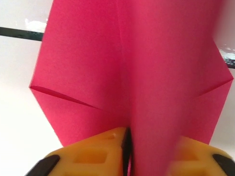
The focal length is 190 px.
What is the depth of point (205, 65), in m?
0.084
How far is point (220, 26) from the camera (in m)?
0.081
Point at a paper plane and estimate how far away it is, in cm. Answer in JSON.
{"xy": [135, 44], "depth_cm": 8.4}
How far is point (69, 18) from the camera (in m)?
0.082
